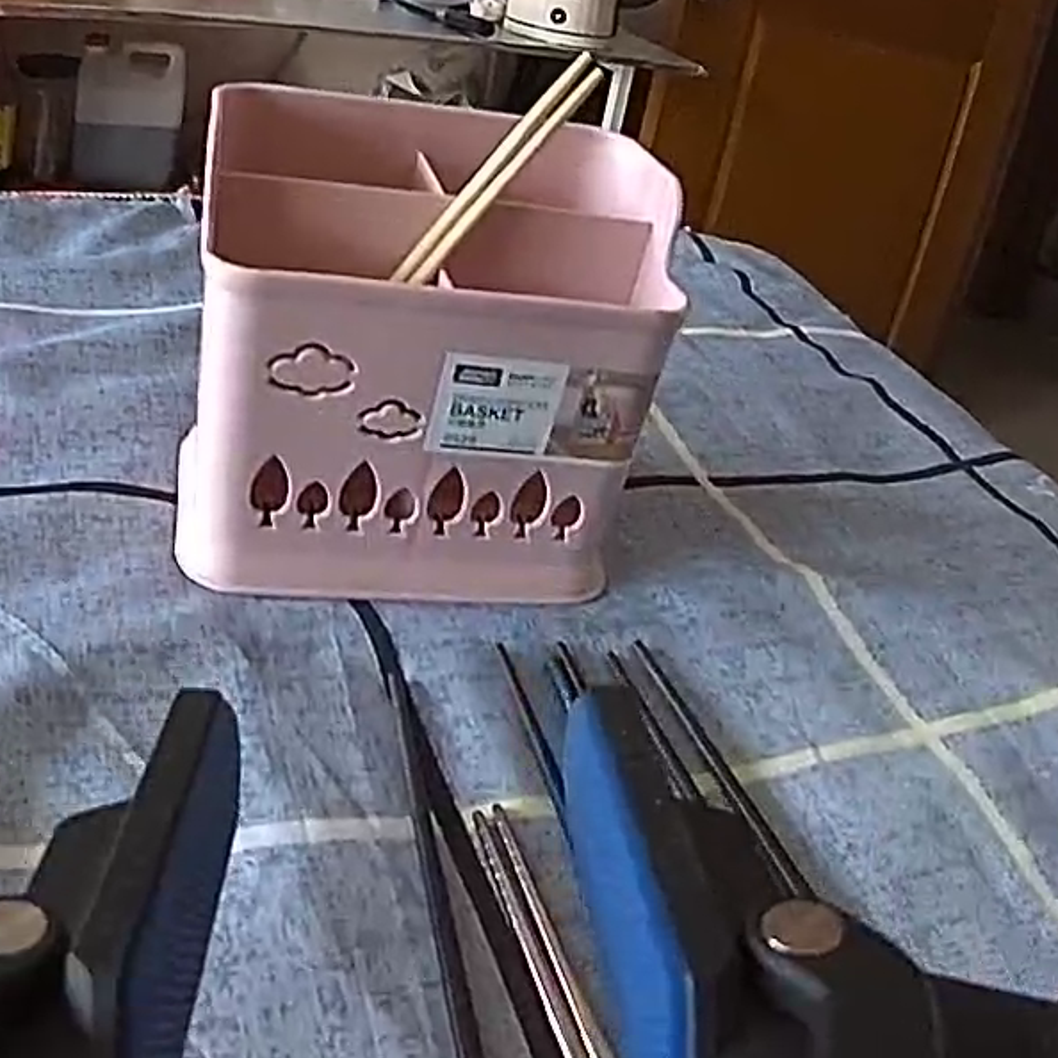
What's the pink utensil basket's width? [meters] 0.137 meters
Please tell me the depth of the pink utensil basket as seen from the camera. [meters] 0.330 meters
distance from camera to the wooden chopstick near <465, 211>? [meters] 0.332 meters
